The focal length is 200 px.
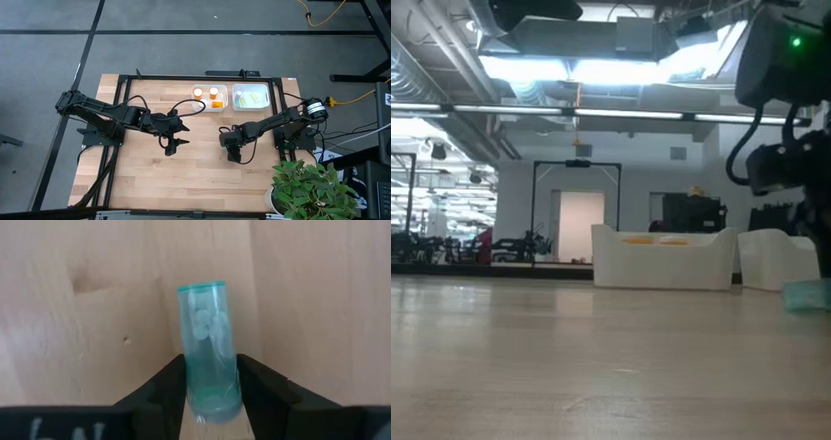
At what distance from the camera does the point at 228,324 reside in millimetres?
86

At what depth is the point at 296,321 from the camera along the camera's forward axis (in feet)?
0.304

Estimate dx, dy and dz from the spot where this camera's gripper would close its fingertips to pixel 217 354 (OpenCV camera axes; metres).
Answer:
(-0.001, -0.008, -0.025)

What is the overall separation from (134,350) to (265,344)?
6.4 cm

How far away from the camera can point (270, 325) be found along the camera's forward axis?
93 millimetres

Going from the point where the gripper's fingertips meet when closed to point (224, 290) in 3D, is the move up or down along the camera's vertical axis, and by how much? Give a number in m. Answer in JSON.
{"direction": "up", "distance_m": 0.036}

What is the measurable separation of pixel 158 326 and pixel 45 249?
6.3cm

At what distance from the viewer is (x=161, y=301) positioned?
93 millimetres

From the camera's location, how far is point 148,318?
0.094 meters

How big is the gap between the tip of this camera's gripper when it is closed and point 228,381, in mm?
24

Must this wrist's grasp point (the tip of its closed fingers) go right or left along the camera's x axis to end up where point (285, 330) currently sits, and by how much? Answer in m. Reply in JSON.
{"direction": "right", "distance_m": 0.032}

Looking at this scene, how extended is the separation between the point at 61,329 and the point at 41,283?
0.023m

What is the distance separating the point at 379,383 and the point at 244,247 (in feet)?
0.309

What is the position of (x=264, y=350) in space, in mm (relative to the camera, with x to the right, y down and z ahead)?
(34, 10, 95)

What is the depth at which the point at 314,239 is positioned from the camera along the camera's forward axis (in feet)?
0.283

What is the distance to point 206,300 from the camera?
0.082 metres

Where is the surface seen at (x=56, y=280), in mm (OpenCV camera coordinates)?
(-66, -23, 93)

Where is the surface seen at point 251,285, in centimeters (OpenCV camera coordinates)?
(2.6, -2.0, 9.0)

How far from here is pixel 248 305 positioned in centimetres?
9.2

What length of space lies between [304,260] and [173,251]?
0.059 meters

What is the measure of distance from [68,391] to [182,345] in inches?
2.58

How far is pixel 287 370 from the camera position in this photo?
9.7 centimetres
